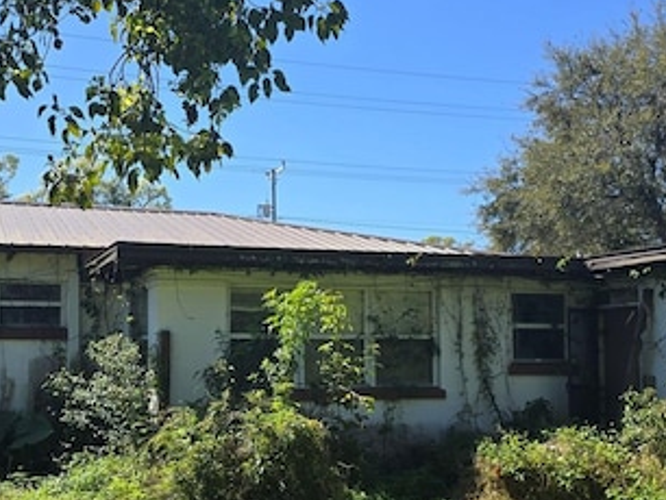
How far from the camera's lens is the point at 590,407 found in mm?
12982

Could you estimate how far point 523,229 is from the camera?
96.7ft

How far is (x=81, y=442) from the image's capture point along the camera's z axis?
11062mm

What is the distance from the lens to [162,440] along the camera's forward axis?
869cm

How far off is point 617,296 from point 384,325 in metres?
3.55

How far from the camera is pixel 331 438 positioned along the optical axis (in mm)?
8966

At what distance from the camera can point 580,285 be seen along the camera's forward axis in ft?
43.8

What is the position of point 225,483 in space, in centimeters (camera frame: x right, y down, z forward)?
(-100, 217, 794)

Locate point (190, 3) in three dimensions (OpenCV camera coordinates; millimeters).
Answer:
(-504, -863, 3106)

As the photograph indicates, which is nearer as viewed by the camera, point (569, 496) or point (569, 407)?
point (569, 496)

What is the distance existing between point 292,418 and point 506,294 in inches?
215

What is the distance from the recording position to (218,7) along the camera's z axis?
10.2ft

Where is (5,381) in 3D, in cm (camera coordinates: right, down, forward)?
(-458, 184, 1186)

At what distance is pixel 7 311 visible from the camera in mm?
12097

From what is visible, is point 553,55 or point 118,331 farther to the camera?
point 553,55

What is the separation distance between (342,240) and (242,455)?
7.01m

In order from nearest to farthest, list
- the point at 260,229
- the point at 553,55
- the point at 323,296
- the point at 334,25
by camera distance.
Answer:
the point at 334,25, the point at 323,296, the point at 260,229, the point at 553,55

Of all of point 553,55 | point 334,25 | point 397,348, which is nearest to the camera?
point 334,25

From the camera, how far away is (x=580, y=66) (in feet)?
96.9

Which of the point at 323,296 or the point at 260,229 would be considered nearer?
the point at 323,296

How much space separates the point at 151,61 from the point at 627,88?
26723 mm

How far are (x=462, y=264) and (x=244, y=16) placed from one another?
9310mm

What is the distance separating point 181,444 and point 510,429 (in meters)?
5.42
